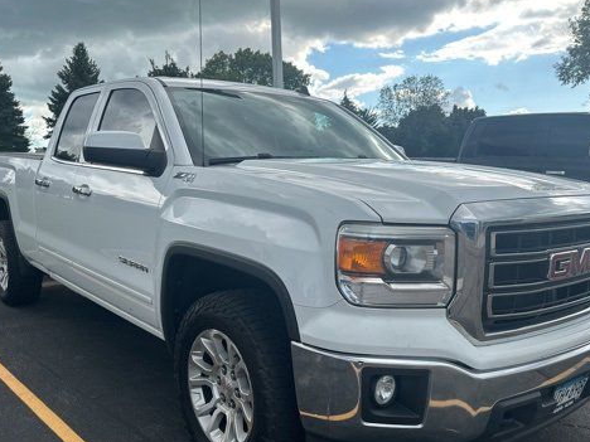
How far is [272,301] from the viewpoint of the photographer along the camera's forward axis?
2780 mm

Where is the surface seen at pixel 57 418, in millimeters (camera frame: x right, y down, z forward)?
(-1433, 1193, 3594)

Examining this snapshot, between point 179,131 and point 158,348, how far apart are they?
7.18 ft

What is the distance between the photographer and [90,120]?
4562 millimetres

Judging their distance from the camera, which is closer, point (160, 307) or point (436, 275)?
point (436, 275)

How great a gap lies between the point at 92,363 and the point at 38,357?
47cm

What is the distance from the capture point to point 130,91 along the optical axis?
415cm

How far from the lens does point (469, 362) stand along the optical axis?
7.58 feet

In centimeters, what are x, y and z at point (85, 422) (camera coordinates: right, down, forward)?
(-125, 120, 356)

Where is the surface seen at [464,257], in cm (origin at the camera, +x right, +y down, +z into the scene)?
(65, 14, 237)

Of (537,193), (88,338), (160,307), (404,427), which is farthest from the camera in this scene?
(88,338)

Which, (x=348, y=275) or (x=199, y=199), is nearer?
(x=348, y=275)

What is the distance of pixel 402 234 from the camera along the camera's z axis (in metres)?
2.36

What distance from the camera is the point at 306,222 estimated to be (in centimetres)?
250

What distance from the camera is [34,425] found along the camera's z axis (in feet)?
11.5

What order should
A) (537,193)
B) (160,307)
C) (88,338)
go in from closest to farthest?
(537,193)
(160,307)
(88,338)

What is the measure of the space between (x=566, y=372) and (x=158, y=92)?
273 cm

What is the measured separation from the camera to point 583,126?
824 cm

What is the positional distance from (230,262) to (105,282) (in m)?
1.59

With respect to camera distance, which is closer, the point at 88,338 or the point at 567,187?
the point at 567,187

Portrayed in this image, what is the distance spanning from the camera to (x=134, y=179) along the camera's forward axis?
368 centimetres

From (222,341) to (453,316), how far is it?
3.68ft

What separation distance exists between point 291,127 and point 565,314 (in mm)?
2029
